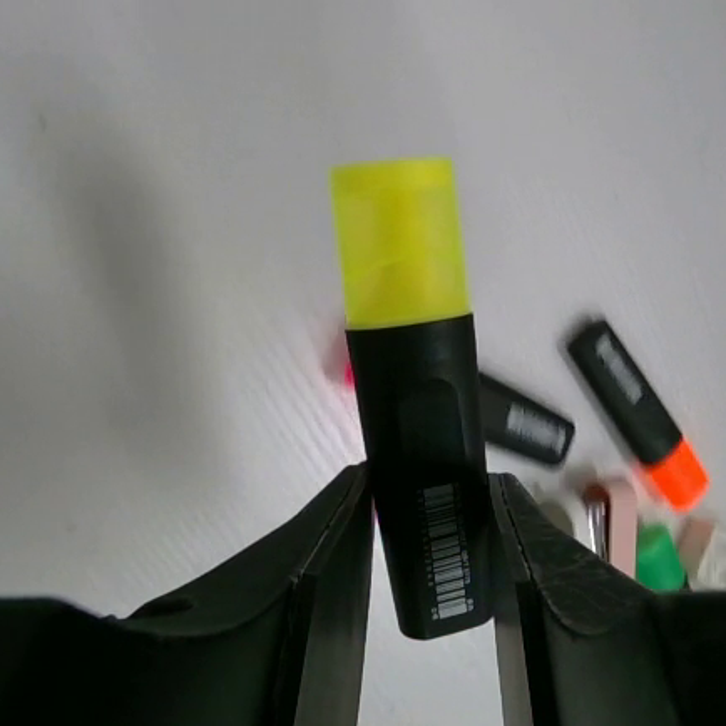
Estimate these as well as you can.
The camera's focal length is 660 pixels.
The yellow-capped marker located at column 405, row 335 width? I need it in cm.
2.5 centimeters.
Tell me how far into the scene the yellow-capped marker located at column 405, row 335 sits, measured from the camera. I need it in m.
0.131 meters.
